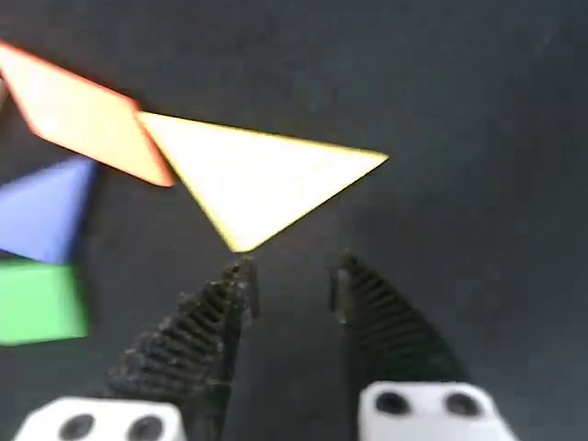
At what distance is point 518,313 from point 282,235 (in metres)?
0.139

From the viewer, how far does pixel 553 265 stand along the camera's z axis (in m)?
0.218

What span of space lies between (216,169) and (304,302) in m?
0.080

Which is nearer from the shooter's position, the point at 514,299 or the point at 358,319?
the point at 358,319

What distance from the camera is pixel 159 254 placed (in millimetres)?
186

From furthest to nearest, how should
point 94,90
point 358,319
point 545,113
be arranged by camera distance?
point 545,113 > point 94,90 > point 358,319

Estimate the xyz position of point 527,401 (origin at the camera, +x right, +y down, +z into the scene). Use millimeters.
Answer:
(143, 111, 250)

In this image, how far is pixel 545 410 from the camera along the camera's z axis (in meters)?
0.255

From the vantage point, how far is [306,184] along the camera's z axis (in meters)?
0.180

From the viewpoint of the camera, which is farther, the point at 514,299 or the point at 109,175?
the point at 514,299

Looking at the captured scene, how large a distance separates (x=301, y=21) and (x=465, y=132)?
0.086 m

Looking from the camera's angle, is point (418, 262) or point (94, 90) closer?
point (94, 90)

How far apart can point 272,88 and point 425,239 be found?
0.102 meters

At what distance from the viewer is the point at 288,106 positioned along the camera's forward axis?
0.171m

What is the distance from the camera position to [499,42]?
17.4 centimetres

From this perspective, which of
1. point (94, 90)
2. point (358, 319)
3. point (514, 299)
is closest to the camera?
point (358, 319)

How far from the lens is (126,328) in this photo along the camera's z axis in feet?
0.649

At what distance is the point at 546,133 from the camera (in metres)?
0.191

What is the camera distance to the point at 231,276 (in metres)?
0.121

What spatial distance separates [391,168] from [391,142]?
12mm

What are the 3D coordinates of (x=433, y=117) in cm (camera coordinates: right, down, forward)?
(6.3, -4.2, 18.1)

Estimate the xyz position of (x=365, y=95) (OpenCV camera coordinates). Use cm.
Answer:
(3.2, -5.0, 17.4)

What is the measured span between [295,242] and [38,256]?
0.108 metres
